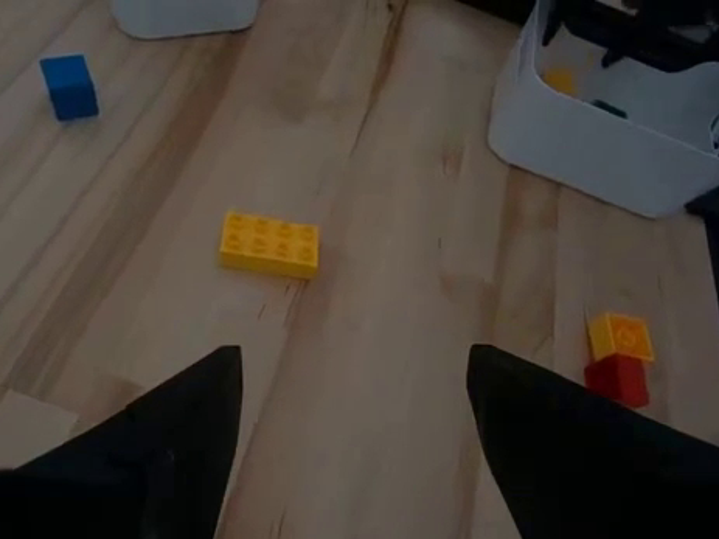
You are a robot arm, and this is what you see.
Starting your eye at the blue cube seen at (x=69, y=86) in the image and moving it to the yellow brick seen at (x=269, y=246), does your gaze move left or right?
Right

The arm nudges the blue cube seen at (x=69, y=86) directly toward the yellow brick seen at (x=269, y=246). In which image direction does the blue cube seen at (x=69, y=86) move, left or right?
Right

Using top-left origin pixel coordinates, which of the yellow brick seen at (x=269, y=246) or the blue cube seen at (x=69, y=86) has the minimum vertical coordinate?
The blue cube

